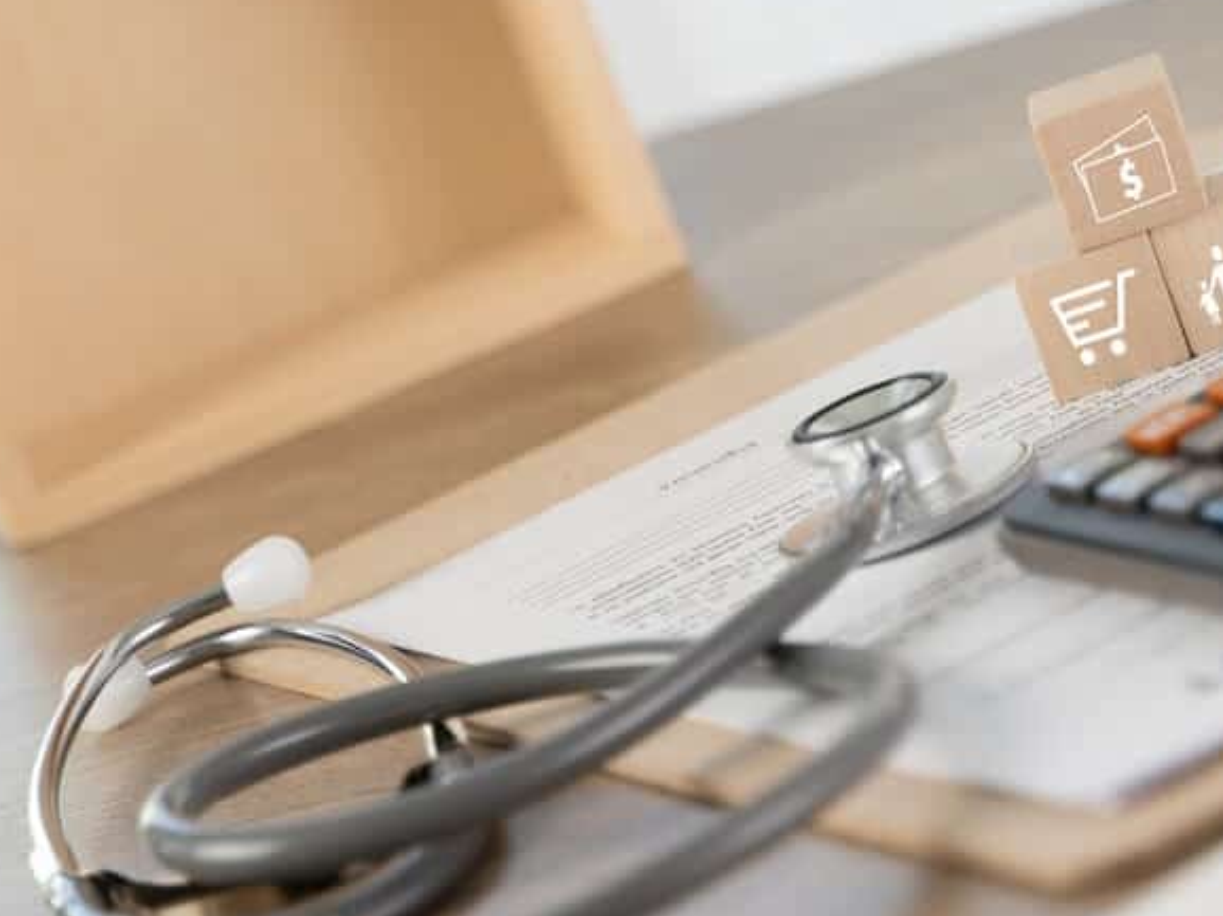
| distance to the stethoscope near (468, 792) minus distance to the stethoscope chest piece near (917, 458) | -130 millimeters |
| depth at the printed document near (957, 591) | 783 millimeters |
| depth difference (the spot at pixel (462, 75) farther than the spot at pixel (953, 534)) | 452 millimeters |
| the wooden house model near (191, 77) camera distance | 1223 millimeters |
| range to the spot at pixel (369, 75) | 1254 millimeters |
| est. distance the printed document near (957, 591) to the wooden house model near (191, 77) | 501 millimeters |
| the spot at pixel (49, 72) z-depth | 1193 millimeters |
